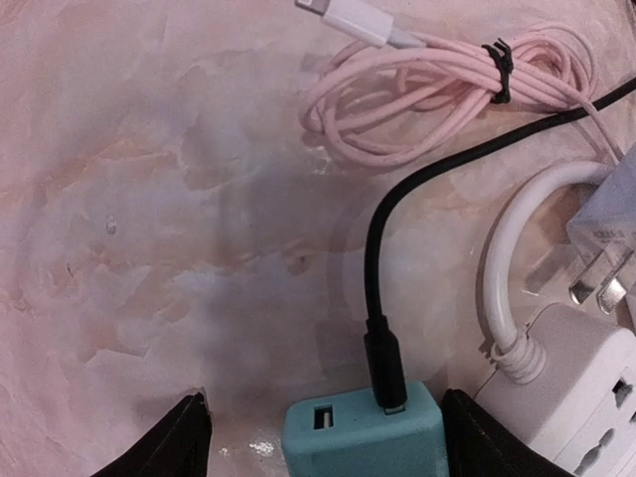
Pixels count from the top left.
**In a horizontally flipped copy of this photo, which side of the teal adapter at (x=363, y=435) would the white power strip at (x=586, y=397) be on: right or left?**
left

**Trimming one side off the image so that the white plug at (x=601, y=248) stays in, which side goes, the right or left?**
left

**Cutting a strip off one side of this photo to lose the white power strip at (x=586, y=397) but keep the teal adapter at (x=363, y=435), which side should I cut, left or right?**
right

